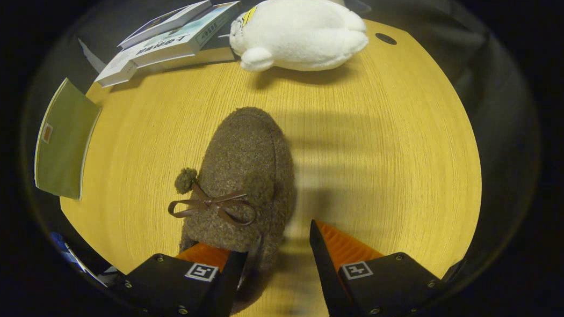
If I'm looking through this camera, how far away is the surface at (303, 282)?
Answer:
Looks like 15.0 cm.
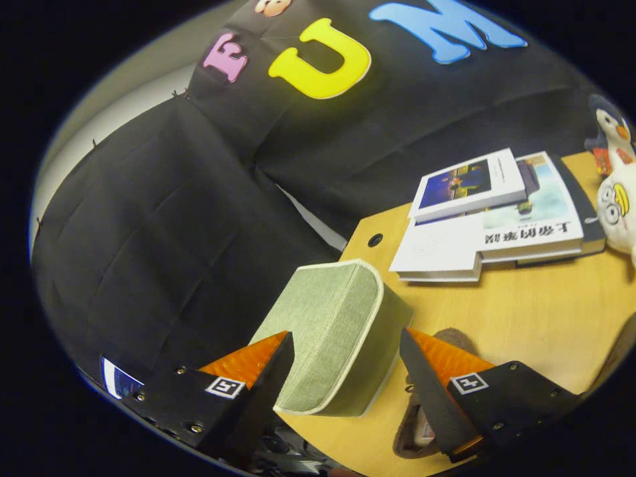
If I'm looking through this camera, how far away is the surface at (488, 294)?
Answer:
Looks like 24.7 cm.
